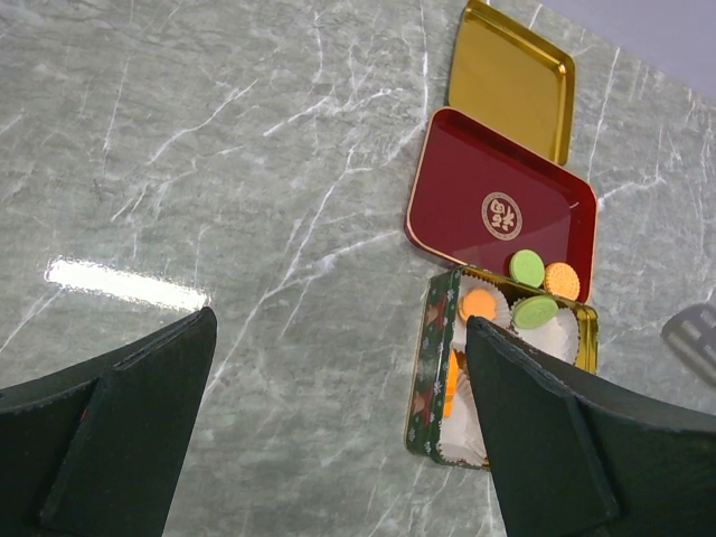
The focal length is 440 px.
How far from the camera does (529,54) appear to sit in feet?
1.85

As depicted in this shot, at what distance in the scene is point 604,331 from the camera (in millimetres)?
513

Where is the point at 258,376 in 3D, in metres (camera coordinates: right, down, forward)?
(-0.079, 0.086, 0.356)

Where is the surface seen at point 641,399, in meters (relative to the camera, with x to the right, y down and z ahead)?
(0.052, 0.023, 0.079)

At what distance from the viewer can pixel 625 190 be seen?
22.90 inches

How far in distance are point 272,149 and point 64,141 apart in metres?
0.16

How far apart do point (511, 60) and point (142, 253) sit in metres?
0.49

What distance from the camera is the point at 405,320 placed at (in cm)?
41.7

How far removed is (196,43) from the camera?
395mm

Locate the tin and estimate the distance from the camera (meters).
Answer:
(431,369), 0.382 meters

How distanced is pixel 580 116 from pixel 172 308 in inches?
21.75

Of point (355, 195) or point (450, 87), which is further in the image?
point (450, 87)

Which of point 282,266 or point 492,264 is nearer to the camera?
point 282,266

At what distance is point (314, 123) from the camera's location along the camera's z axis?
424mm

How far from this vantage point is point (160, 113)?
0.37m

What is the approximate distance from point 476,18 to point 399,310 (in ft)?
1.27

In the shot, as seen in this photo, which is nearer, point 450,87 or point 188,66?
point 188,66

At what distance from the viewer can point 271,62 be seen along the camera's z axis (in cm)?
42.0
